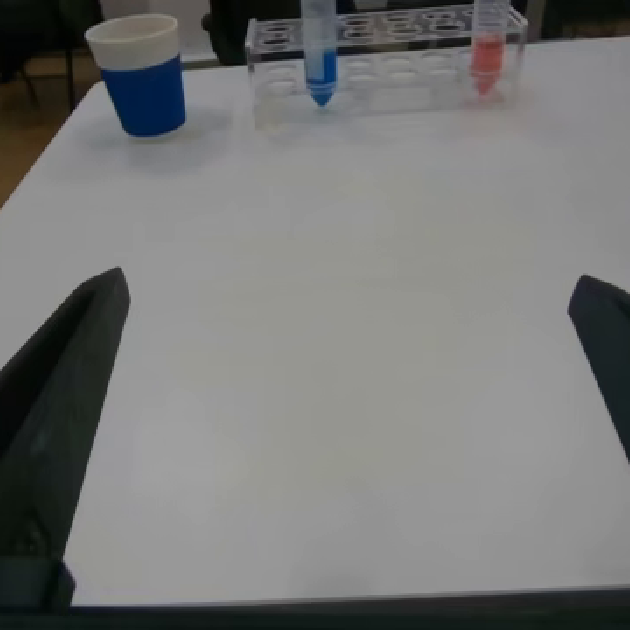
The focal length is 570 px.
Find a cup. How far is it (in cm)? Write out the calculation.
Location: (132, 42)
Opposite edges: (105, 81), (181, 70)
Apparent size = √((181 − 105)² + (81 − 70)²) = 77 px
Physical size ≈ 6.4 cm
Distance from the camera = focal length × physical size ÷ apparent size = 570 × 6.4 ÷ 77 = 47.4 cm
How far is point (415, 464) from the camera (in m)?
0.253
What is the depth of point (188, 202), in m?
0.429
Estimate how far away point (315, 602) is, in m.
0.214
